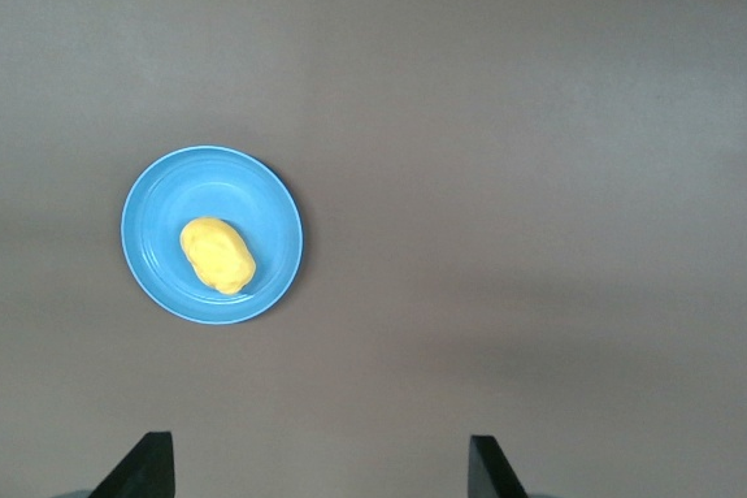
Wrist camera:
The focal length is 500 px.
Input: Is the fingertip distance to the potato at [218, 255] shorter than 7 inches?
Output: no
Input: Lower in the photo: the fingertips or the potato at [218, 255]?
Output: the fingertips
